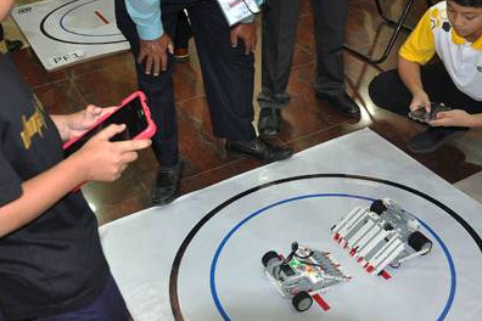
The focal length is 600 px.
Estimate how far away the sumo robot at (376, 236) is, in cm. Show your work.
Edges: (353, 208), (400, 265)
True size ≈ 23.4 cm
Size in the image = √((400 - 353)² + (265 - 208)²) = 74 px
Distance = focal length × true size / size in the image = 600 × 23.4 / 74 = 189.7 cm
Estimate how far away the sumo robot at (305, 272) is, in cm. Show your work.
Edges: (274, 250), (325, 310)
True size ≈ 23.3 cm
Size in the image = √((325 - 274)² + (310 - 250)²) = 79 px
Distance = focal length × true size / size in the image = 600 × 23.3 / 79 = 177.0 cm
